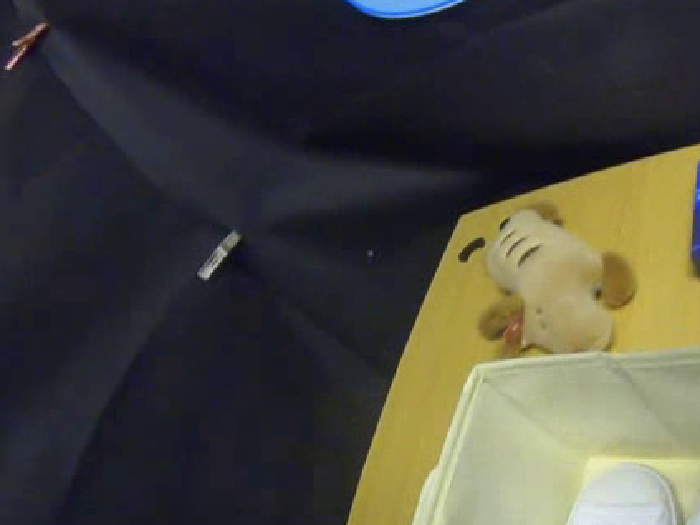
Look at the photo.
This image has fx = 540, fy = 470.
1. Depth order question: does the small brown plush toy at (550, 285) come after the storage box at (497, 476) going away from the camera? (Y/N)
Y
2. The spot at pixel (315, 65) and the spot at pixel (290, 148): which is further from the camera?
spot at pixel (290, 148)
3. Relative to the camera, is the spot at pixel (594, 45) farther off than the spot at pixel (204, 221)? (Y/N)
N
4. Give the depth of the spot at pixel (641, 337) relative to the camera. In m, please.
0.435
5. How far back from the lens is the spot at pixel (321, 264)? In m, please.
1.097
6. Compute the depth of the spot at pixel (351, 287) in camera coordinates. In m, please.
1.111
